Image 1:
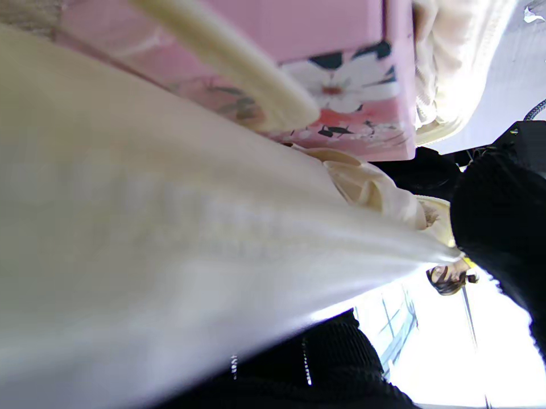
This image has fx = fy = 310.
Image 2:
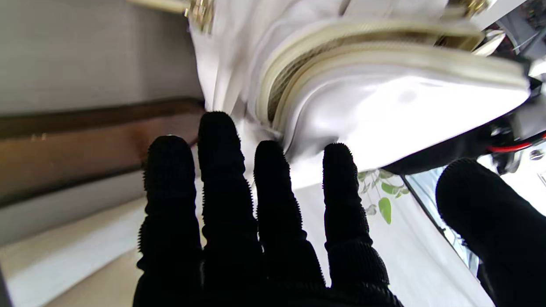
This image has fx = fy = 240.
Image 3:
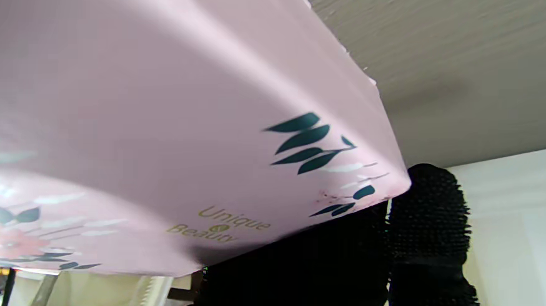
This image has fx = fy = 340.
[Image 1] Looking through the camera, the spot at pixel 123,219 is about 5 centimeters away.
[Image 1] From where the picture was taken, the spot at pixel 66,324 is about 4 centimeters away.
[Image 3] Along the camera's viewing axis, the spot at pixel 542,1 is 21 centimeters out.
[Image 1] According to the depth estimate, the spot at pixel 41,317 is 4 centimeters from the camera.
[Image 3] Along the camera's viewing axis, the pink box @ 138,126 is 6 centimeters out.
